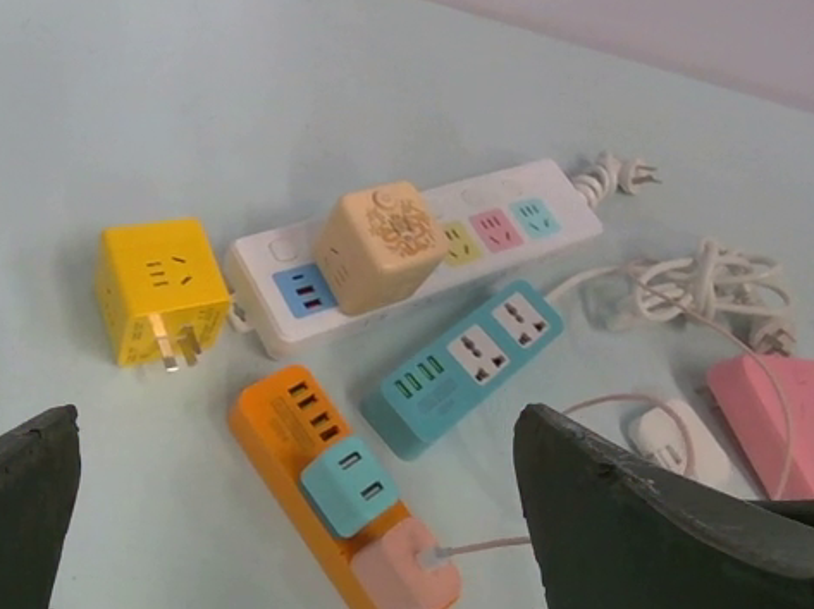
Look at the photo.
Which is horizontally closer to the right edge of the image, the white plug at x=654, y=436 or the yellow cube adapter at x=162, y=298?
the white plug
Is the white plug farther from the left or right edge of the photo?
left
